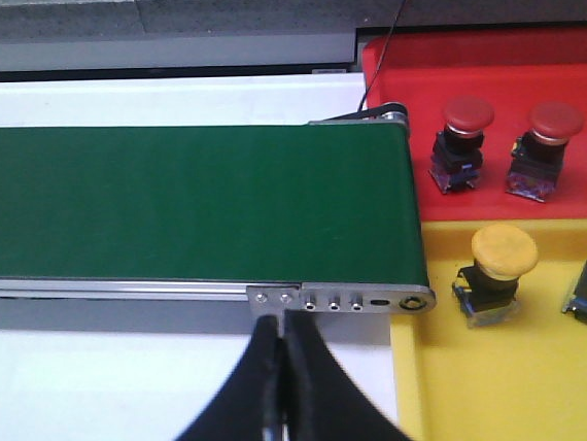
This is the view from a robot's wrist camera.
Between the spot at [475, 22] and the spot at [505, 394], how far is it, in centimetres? about 35.4cm
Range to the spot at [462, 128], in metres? about 0.384m
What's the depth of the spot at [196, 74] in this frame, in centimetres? about 58.7cm
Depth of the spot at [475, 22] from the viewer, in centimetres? about 50.4cm
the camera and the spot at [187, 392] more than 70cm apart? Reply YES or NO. NO
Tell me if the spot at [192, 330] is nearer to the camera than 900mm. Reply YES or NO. YES
